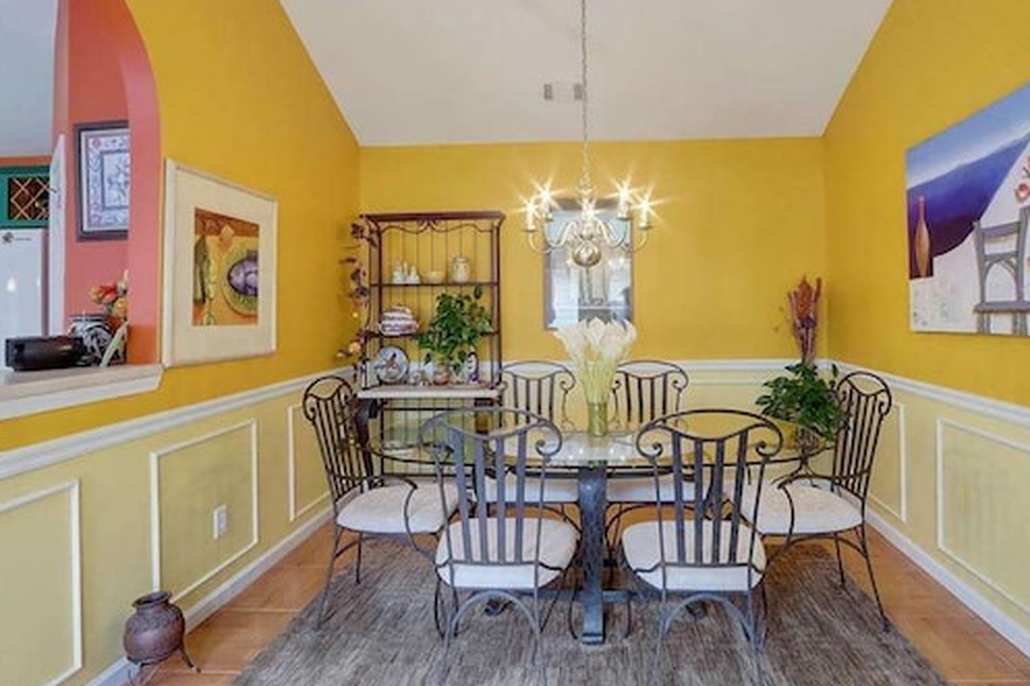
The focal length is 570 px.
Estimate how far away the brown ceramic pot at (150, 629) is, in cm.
196.8
